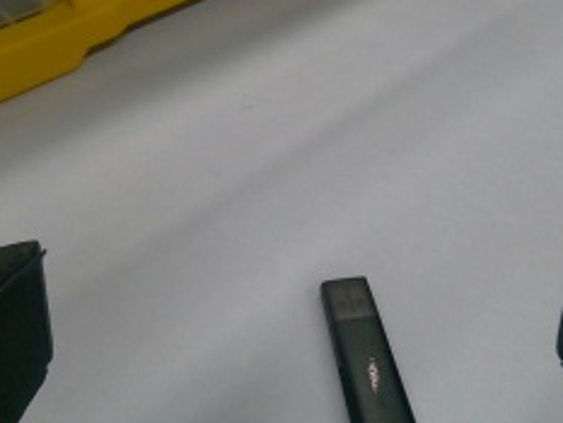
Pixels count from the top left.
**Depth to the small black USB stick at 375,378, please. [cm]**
15.7 centimeters

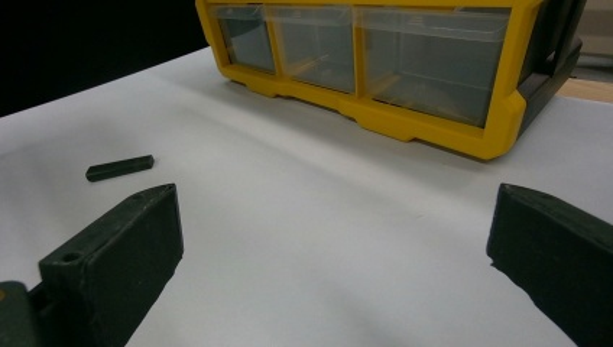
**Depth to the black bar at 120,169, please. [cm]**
29.8 centimeters

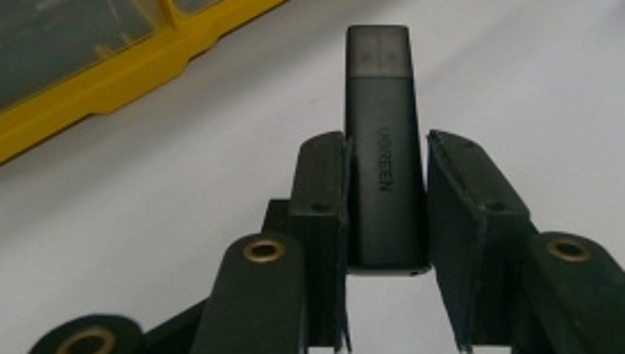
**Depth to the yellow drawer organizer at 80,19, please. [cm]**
25.4 centimeters

